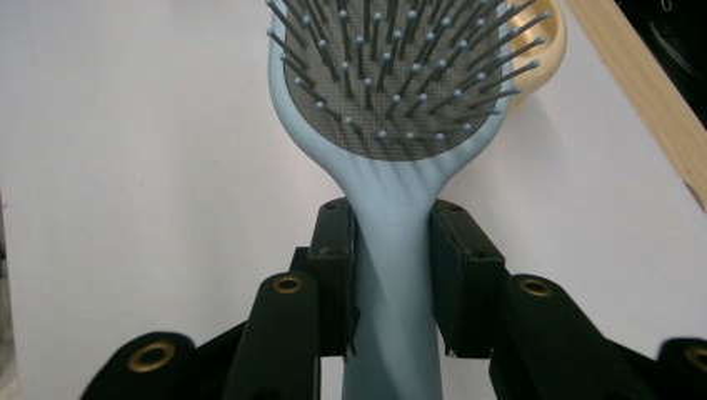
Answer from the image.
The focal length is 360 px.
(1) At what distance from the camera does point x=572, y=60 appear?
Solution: 0.344 m
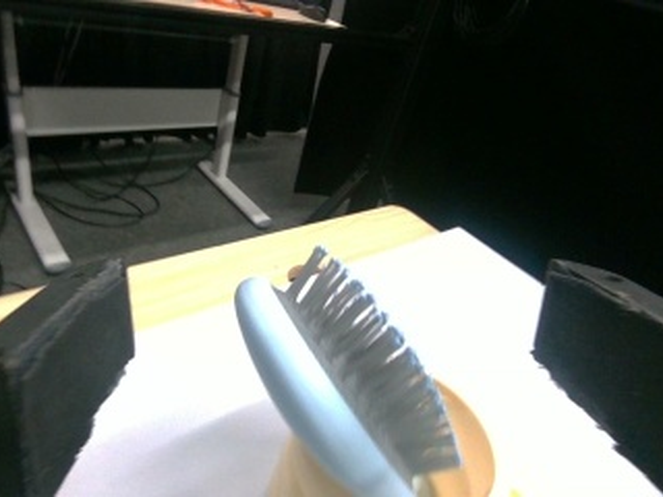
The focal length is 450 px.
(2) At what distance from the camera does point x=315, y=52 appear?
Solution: 2.256 m
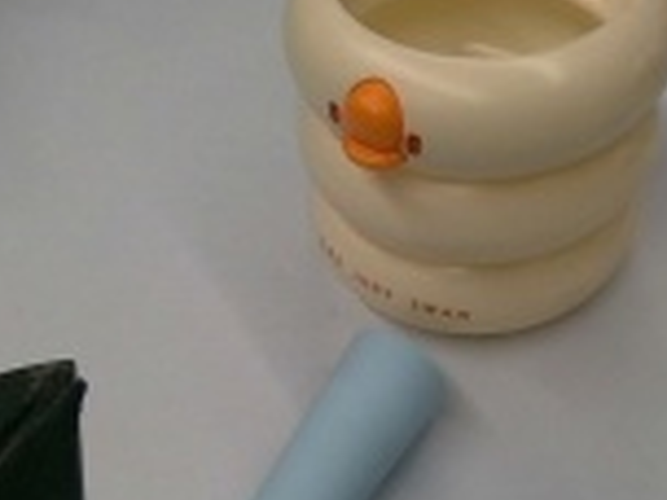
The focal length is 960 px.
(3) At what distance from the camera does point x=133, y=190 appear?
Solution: 0.349 m
